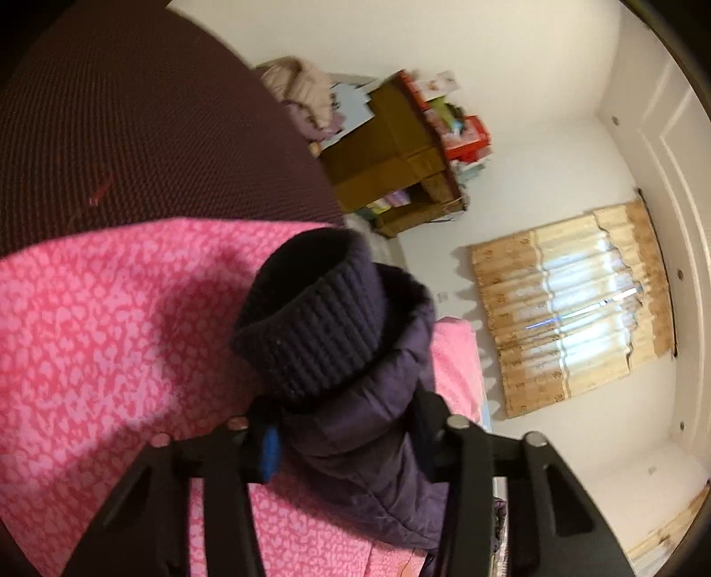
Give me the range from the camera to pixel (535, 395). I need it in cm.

160 centimeters from the camera.

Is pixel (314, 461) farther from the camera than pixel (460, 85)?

nope

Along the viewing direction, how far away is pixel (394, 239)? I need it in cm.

About 213 centimeters.

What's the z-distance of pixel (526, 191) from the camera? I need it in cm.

Maybe 166 centimeters.

